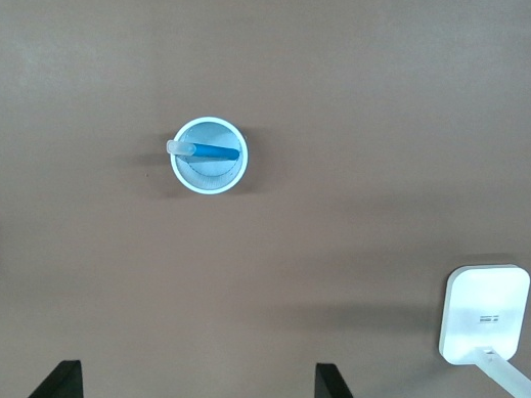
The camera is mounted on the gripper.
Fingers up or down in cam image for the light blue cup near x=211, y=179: Up
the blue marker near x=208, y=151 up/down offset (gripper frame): Up by 12 cm
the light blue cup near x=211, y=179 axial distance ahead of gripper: 39 cm
